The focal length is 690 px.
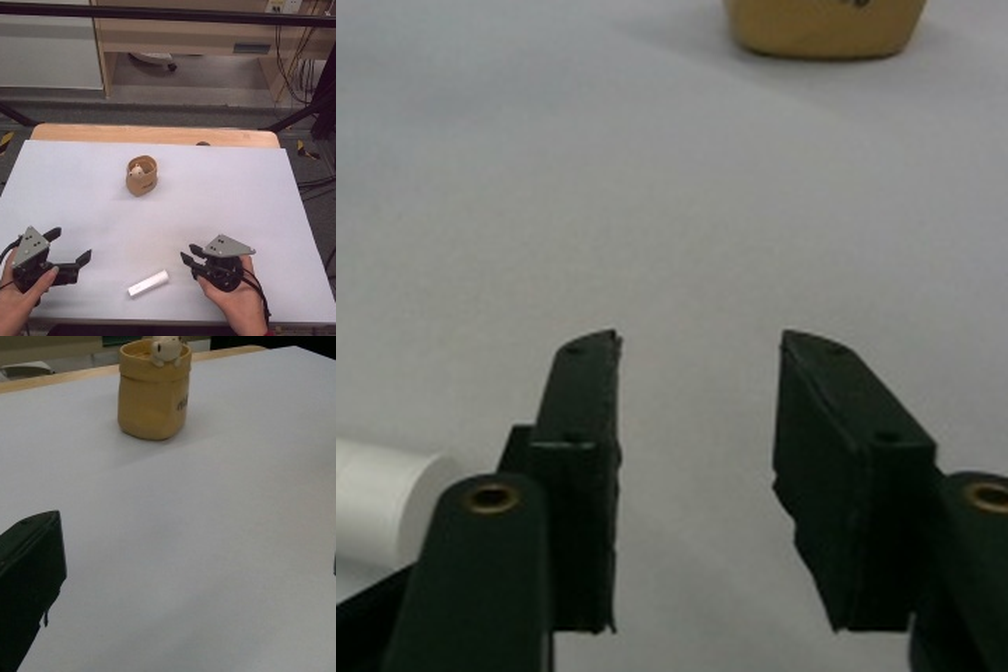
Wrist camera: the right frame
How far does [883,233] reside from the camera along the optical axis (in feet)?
0.709

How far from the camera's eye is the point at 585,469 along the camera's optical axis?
2.90 inches

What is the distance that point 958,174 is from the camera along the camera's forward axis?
0.235 meters

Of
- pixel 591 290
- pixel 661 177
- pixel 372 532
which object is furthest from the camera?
pixel 661 177

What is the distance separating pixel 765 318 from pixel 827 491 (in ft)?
0.375

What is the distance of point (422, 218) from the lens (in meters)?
0.226

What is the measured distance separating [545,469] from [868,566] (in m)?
0.037

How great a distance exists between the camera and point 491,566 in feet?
0.195

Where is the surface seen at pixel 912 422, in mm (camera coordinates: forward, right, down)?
(78, 27, 10)

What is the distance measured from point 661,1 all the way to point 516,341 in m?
0.213

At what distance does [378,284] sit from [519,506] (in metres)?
0.160

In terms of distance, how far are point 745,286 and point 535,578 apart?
0.497ft

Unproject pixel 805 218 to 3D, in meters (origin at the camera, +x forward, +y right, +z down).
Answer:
(0.221, 0.042, -0.038)

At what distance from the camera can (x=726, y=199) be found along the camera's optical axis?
22.9 cm

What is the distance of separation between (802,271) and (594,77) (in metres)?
0.136

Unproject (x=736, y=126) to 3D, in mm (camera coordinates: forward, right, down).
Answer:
(255, 24, -78)

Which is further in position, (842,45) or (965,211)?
(842,45)

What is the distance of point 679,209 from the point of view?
0.226 metres

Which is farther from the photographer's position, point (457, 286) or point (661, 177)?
point (661, 177)

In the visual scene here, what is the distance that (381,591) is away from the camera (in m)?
0.065

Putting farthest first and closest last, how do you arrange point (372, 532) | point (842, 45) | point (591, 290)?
point (842, 45), point (591, 290), point (372, 532)

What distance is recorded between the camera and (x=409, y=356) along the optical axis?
7.36 inches
